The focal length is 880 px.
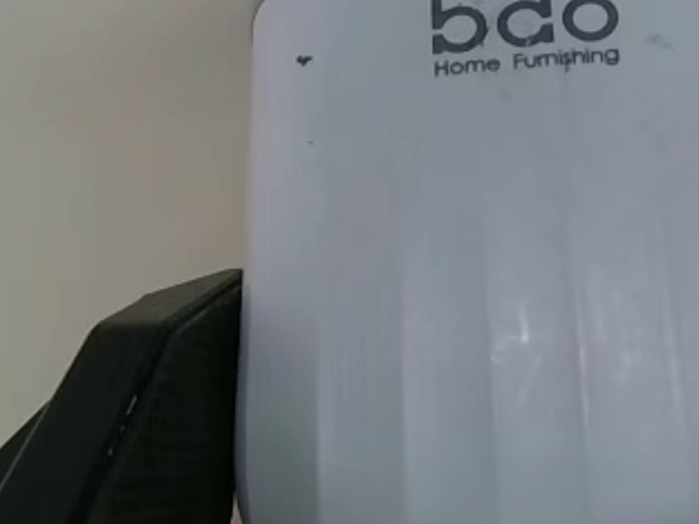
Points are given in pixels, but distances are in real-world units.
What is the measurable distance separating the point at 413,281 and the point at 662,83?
31 mm

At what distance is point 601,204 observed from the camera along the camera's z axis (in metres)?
0.078

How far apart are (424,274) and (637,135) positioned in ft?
0.079

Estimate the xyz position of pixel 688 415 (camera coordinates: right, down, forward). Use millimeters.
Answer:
(28, 13, 70)

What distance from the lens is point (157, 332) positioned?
81mm

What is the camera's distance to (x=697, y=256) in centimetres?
7.5

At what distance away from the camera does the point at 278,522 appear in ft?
0.252

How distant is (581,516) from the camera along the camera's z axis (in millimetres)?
69

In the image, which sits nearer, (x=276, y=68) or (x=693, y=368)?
(x=693, y=368)

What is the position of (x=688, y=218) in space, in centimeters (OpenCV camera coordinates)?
(3.1, -0.4, 7.7)

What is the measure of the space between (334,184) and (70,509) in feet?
0.125

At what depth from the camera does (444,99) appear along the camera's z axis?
0.086 metres

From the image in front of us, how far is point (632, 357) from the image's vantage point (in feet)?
0.238

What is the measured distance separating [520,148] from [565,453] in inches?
1.14

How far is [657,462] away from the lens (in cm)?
6.9

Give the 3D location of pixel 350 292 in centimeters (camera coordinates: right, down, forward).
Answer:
(0.0, 0.3, 8.1)

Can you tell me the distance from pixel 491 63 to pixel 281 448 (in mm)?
42

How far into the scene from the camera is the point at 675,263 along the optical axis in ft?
0.247
